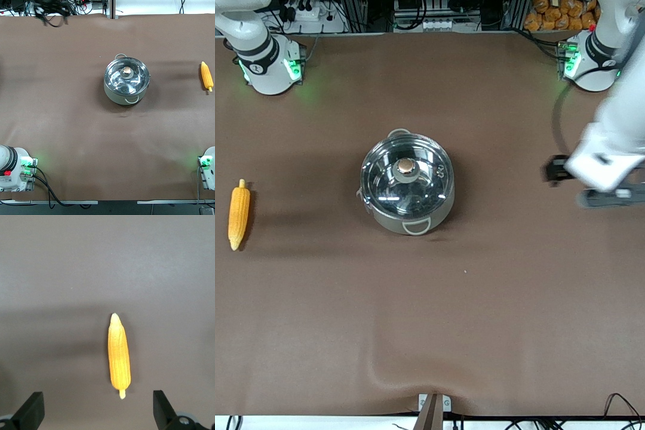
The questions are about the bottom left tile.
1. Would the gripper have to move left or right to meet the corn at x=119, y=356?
Right.
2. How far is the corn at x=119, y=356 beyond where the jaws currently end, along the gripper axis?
25.9 cm.
